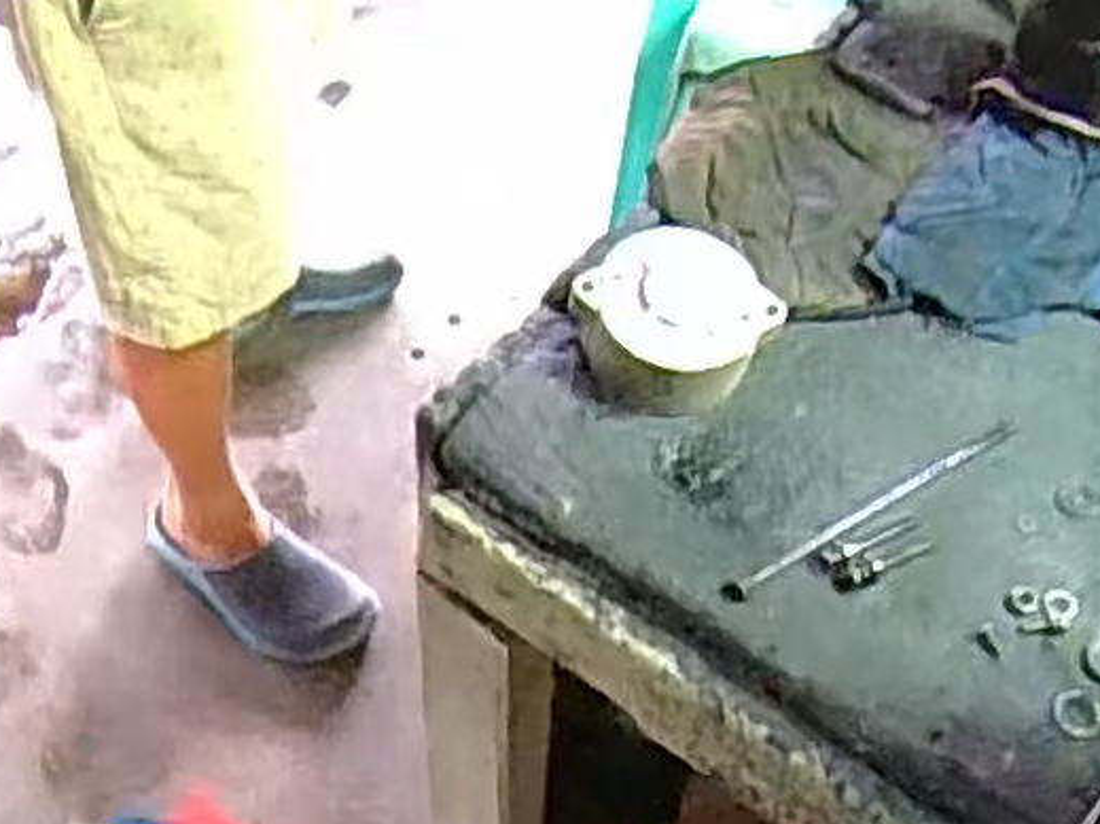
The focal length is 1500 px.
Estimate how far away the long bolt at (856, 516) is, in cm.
67.1
